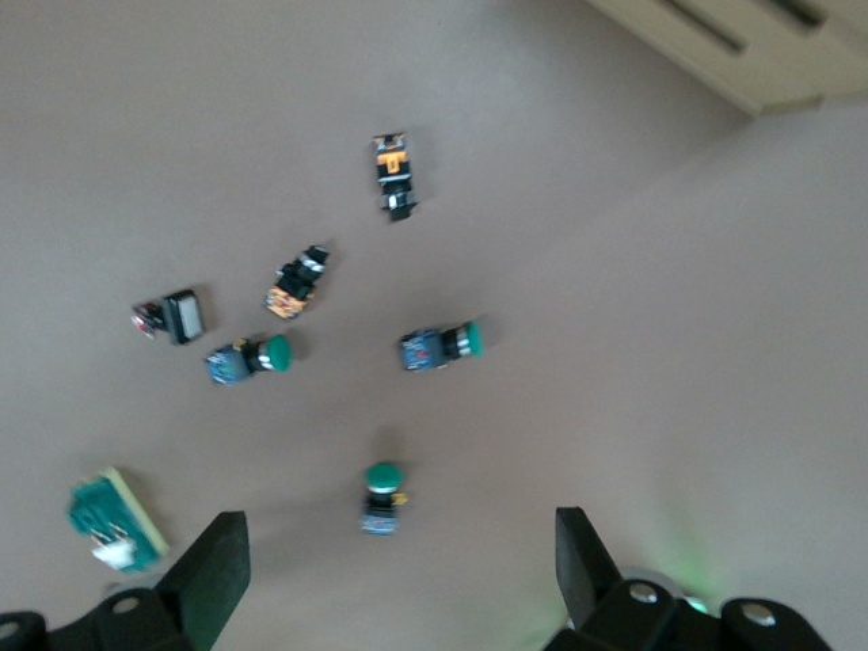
Question: Compute the real length of the switch at x=111, y=522. Answer in inches.
Answer: 4.8 inches.

Question: camera to the switch at x=111, y=522 distance pls
Answer in inches.
Answer: 22.7 inches.

